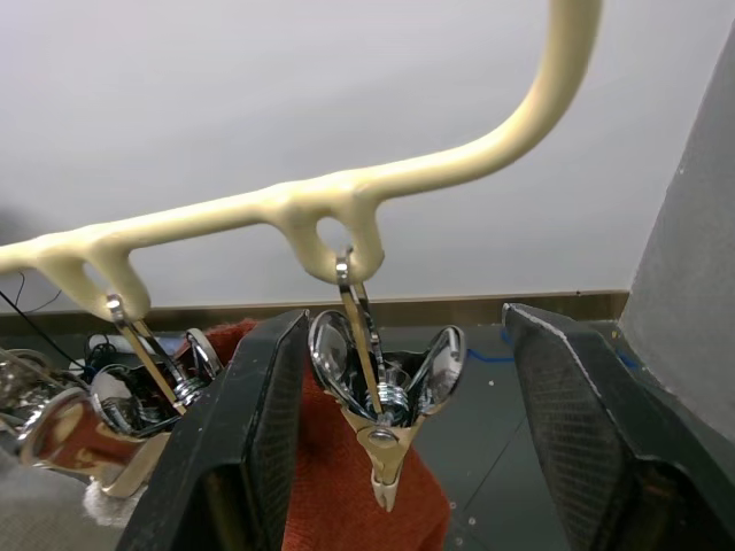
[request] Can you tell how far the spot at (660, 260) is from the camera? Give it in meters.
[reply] Roughly 0.867 meters.
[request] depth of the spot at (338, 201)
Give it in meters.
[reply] Roughly 0.093 meters.
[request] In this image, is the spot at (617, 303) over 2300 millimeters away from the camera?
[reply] No.
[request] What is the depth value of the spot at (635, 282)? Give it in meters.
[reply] Roughly 0.948 meters.
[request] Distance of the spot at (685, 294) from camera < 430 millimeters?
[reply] No.
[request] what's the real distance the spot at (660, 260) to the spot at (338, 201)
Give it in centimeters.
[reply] Roughly 96.9 centimeters.
